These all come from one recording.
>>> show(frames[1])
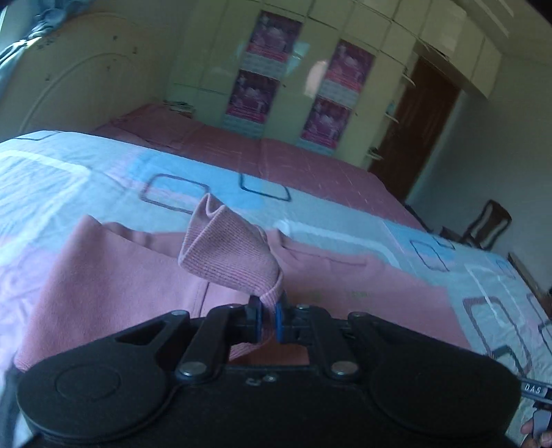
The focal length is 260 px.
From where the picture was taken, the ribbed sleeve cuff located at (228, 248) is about 0.14 m away.
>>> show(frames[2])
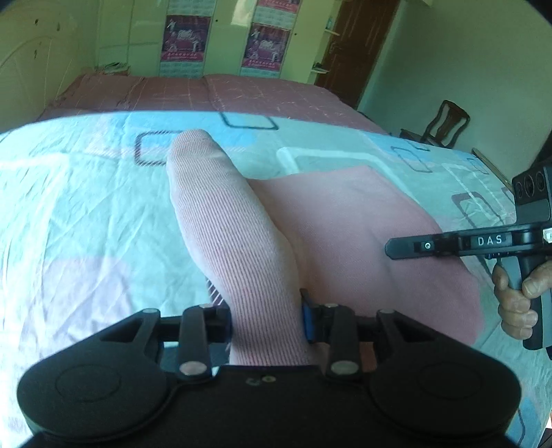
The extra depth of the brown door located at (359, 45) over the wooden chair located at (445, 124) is 0.40 m.
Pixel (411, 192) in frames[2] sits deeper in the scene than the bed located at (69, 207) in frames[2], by 0.23 m.
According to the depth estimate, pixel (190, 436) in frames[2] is 0.04 m from the camera.
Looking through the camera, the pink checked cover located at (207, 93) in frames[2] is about 1.32 m away.
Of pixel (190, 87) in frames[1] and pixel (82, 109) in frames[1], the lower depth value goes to pixel (82, 109) in frames[1].
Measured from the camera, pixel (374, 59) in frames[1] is 1.88 m away.
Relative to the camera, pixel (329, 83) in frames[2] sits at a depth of 2.84 m.
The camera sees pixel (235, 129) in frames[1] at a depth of 2.27 m.
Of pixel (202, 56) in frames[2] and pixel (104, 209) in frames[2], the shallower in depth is pixel (104, 209) in frames[2].
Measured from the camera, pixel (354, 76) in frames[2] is 2.85 m away.
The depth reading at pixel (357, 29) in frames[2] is 2.30 m.
